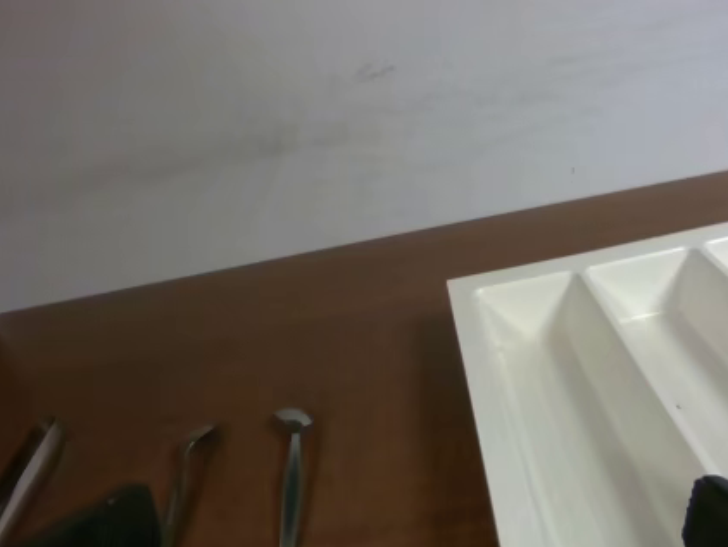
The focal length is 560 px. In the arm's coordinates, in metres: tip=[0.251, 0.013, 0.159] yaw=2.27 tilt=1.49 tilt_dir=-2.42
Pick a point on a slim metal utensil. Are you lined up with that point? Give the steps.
Slim metal utensil: at (292, 416)
Where the gripper would land if lowered vertically: below the image
Error right in the image ≈ -0.129 m
Error up in the image ≈ 0.234 m
Image right, in the arm's axes = (cos(yaw), sin(yaw)) = (cos(2.27), sin(2.27)) = (-0.644, 0.765)
Image up, in the arm's axes = (-sin(yaw), cos(yaw)) = (-0.765, -0.644)
Move = error right × image right + error up × image up = -0.129 × (-0.644, 0.765) + 0.234 × (-0.765, -0.644) = (-0.096, -0.249) m
Goal = tip + move = (0.251, 0.013) + (-0.096, -0.249) = (0.155, -0.236) m
Distance to move = √((-0.096)² + (-0.249)²) = 0.267 m
Lined up (within 0.02 m)? 0.267 ≥ 0.02, so no
